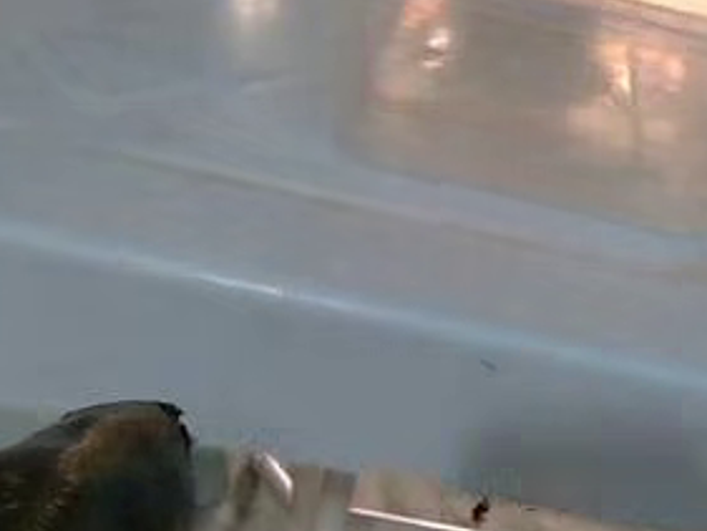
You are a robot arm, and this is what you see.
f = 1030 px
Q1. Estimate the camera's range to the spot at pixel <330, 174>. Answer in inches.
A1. 8.6

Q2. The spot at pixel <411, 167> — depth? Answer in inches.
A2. 9.0

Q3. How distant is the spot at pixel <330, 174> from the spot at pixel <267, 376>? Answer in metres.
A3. 0.050

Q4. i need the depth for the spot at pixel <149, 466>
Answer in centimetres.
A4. 9.0

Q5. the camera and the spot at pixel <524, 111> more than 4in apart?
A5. yes

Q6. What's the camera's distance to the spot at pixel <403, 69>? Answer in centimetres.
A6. 22.5

